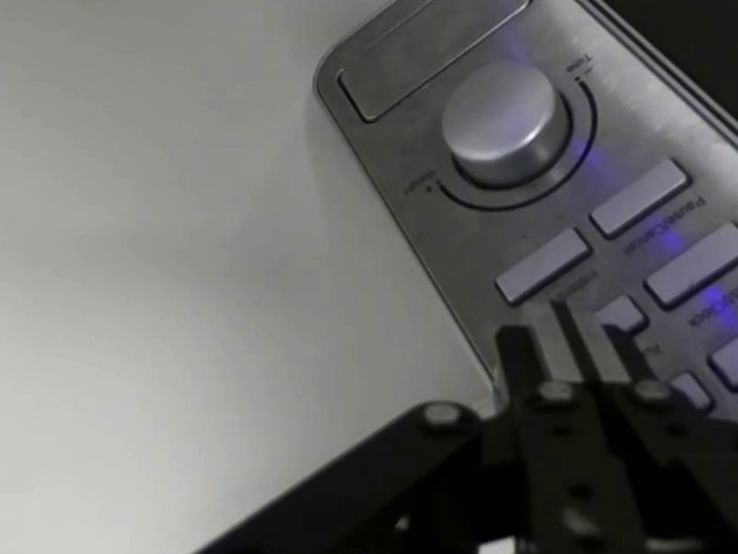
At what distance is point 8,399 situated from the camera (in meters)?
0.33

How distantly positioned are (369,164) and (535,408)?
122 millimetres

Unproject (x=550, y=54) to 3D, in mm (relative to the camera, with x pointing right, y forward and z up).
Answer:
(49, 213, 60)

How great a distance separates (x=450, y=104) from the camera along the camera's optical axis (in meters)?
0.21

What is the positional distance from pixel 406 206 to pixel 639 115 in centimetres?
6.3

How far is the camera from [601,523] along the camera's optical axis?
90 millimetres

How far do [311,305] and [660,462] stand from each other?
265 millimetres

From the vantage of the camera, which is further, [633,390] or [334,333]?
[334,333]

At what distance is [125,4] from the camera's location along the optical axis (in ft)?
0.76

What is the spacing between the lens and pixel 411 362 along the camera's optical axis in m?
0.43

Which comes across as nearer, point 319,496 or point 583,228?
point 319,496

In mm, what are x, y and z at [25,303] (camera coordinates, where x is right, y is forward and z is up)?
(-125, 299, -9)

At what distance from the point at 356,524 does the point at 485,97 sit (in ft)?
0.44

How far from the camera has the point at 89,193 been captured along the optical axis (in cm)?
27.4

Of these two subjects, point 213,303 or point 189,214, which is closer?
point 189,214

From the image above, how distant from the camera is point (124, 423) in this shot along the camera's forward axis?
376 millimetres

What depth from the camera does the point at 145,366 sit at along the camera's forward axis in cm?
35.1

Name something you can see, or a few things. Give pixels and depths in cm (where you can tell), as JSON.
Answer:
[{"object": "smaller button", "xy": [621, 314]}, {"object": "round knob", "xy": [500, 122], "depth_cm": 19.8}]
